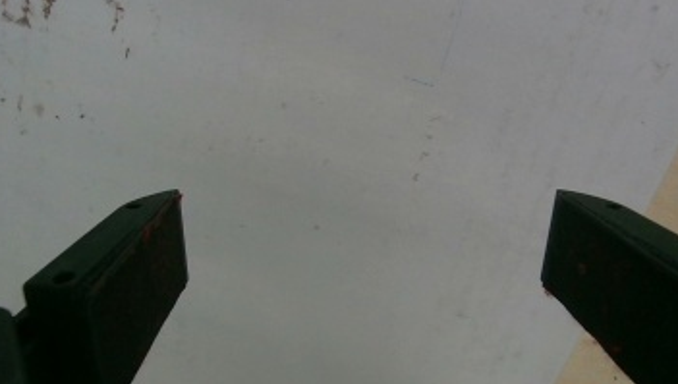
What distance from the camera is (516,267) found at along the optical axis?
0.785 feet

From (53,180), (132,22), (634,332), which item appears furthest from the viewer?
(53,180)

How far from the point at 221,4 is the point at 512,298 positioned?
0.735 ft

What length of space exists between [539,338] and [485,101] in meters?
0.145

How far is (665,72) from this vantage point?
21.0cm

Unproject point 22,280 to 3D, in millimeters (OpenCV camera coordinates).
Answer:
(-192, 54, 245)

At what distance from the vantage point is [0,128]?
22.0 cm

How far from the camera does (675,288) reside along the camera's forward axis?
64mm

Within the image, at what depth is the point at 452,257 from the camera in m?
0.238

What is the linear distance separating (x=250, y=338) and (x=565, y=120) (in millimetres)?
214

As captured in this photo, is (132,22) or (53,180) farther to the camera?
(53,180)

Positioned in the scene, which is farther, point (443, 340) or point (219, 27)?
point (443, 340)

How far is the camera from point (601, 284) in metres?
0.080

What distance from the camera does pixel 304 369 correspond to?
0.852 feet

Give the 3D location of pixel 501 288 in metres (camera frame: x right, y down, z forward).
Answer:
(0.092, 0.055, 0.243)

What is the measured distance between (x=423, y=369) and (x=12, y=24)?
297 mm

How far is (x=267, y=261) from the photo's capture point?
0.240 m

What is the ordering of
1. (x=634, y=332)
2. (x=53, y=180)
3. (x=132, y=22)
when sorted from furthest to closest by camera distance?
1. (x=53, y=180)
2. (x=132, y=22)
3. (x=634, y=332)

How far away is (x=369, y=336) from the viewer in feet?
0.829

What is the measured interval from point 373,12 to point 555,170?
4.92 inches

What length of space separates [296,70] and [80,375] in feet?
0.574

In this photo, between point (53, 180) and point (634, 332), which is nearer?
point (634, 332)

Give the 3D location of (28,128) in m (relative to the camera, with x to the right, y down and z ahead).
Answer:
(-0.170, -0.035, 0.221)
